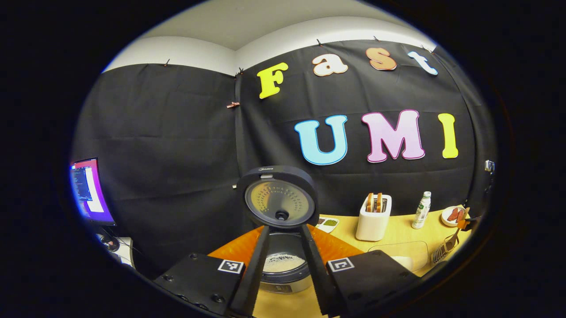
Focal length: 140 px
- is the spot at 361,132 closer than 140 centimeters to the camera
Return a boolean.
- true
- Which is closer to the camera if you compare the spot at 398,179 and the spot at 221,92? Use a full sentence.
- Checking the spot at 398,179 against the spot at 221,92, the one with less depth is the spot at 398,179.
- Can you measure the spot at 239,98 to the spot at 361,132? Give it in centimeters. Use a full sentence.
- Taking depth into account, the spot at 239,98 and the spot at 361,132 are 104.2 centimeters apart.
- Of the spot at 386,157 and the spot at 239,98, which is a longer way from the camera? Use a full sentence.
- Depth comparison of the spot at 386,157 and the spot at 239,98: the farther is the spot at 239,98.
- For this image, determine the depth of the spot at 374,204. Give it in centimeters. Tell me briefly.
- The spot at 374,204 is at a depth of 48.7 centimeters.
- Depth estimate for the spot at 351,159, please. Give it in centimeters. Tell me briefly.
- The depth of the spot at 351,159 is 73.2 centimeters.
